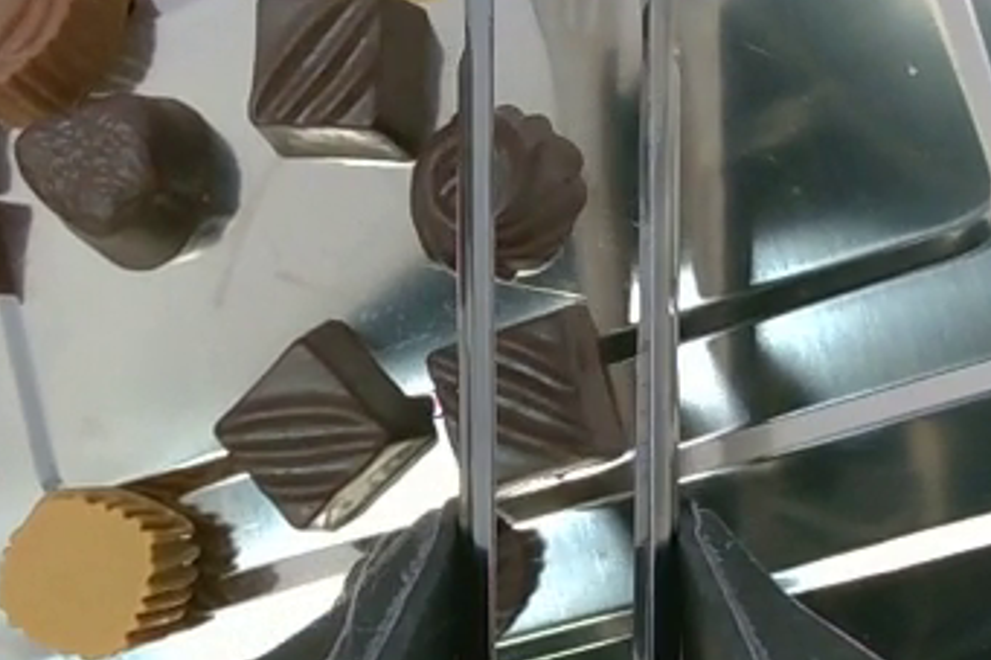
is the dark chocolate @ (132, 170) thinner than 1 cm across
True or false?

false

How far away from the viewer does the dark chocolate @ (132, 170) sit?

18.9 cm

